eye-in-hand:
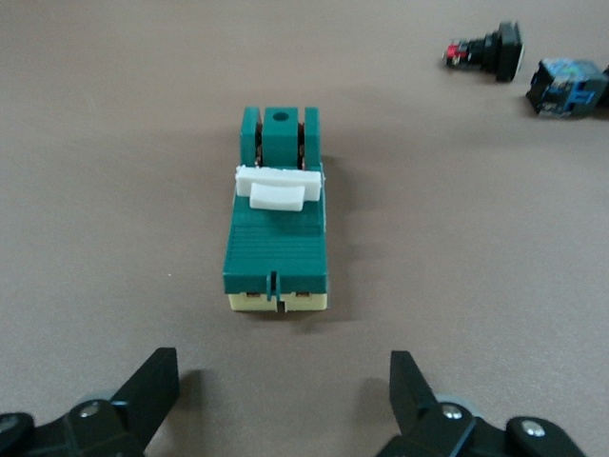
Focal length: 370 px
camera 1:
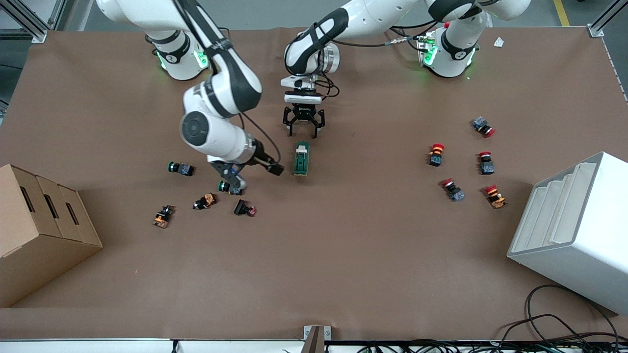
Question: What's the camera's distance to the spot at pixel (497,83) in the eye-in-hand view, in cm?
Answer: 32.6

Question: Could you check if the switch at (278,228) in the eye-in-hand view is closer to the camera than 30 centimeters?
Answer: Yes

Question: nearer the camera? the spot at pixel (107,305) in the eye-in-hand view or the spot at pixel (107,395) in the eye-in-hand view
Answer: spot at pixel (107,395) in the eye-in-hand view

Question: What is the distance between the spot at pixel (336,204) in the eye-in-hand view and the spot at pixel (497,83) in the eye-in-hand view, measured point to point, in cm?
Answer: 21.9

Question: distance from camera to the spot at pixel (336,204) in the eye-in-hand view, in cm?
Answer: 22.1

